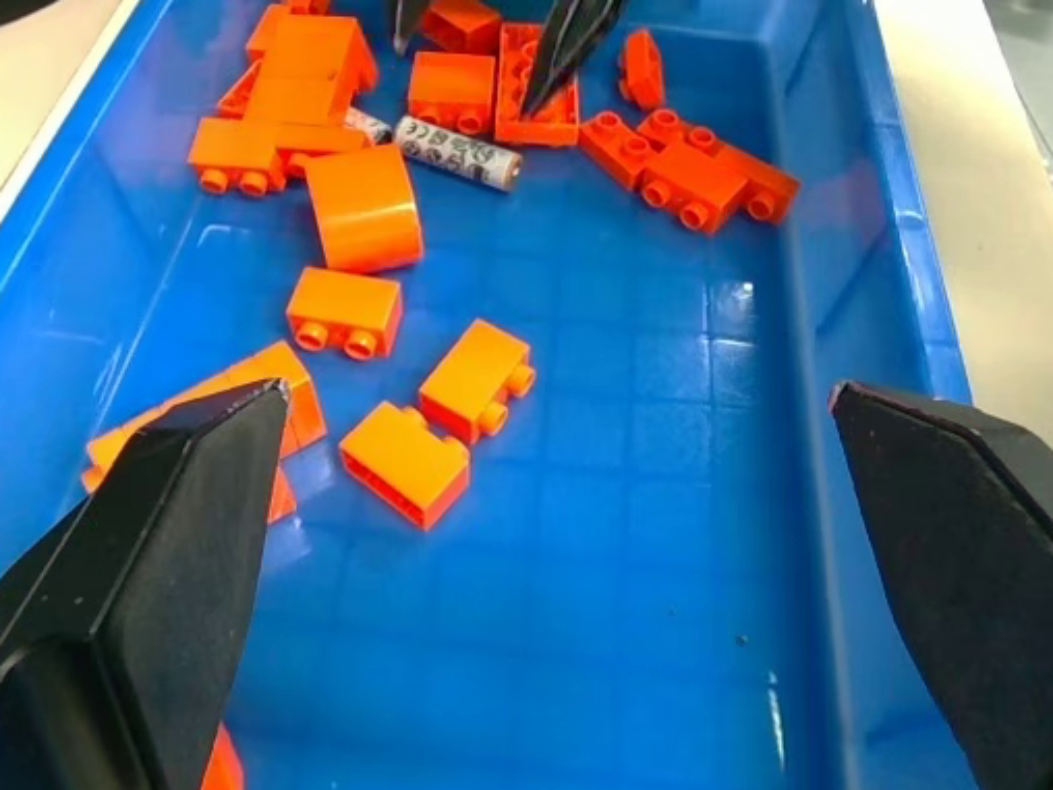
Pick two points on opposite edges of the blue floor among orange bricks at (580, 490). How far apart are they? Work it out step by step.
Actual span: about 13.3 cm
Endpoints: (297, 490), (797, 490)
Span in pixels = 797 - 297 = 500 px
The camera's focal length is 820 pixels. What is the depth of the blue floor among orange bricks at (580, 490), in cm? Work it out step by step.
Depth = focal length * actual span / span in pixels = 820 * 13.3 / 500 = 21.8 cm
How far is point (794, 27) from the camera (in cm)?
29.7
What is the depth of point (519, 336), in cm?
24.5
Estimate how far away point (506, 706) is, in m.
0.188
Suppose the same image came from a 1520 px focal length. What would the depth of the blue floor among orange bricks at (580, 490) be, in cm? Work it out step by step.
Depth = focal length * actual span / span in pixels = 1520 * 13.3 / 500 = 40.4 cm
